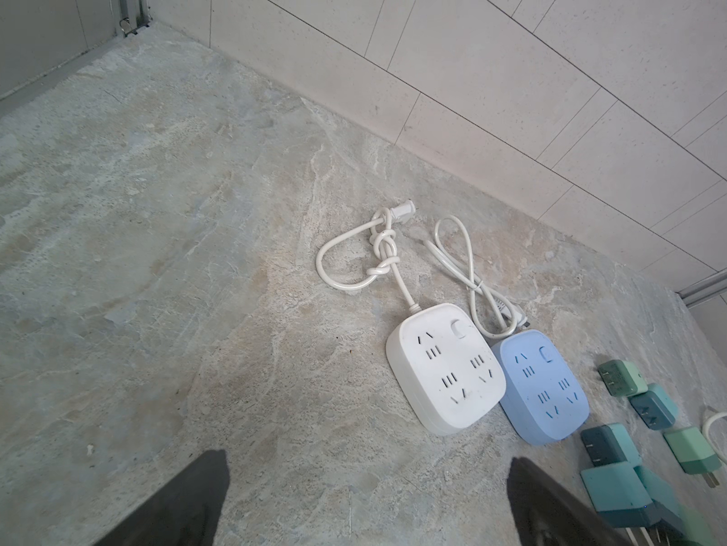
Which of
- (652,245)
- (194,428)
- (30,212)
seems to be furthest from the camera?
(652,245)

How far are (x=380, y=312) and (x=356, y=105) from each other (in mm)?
361

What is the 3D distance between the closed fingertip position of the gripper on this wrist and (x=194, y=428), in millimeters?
150

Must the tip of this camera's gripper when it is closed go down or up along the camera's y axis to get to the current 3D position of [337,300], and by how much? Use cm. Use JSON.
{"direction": "up", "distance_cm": 3.1}

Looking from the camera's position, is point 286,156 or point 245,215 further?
point 286,156

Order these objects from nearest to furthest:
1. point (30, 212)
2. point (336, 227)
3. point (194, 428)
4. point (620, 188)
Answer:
point (194, 428) < point (30, 212) < point (336, 227) < point (620, 188)

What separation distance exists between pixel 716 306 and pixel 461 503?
0.872 metres

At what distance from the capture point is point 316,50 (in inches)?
18.28

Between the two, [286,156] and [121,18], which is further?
[121,18]

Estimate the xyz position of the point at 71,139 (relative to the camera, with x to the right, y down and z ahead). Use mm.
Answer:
(-249, -106, 271)

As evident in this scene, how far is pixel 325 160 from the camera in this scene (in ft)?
1.331

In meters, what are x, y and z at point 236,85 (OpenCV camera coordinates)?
(-0.165, -0.228, 0.416)

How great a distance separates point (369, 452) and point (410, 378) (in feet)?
0.201

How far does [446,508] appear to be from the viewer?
224mm

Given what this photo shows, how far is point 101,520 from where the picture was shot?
152mm

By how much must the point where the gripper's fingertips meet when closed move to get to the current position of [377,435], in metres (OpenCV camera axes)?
(0.011, 0.064, 0.142)

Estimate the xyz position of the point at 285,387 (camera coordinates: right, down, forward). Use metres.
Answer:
(-0.058, 0.081, 0.226)

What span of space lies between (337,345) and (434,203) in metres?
0.284

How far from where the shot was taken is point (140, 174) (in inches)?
10.95

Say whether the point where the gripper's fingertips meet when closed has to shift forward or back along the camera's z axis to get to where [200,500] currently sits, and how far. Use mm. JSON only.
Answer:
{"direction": "back", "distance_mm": 18}

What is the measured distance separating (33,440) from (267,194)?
24.3 cm

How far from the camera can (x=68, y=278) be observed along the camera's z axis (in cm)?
21.0

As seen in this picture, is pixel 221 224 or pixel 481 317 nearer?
pixel 221 224

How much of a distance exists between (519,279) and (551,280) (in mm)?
85

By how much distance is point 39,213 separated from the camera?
226 millimetres

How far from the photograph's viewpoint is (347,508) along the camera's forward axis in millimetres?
198

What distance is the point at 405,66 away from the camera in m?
0.468
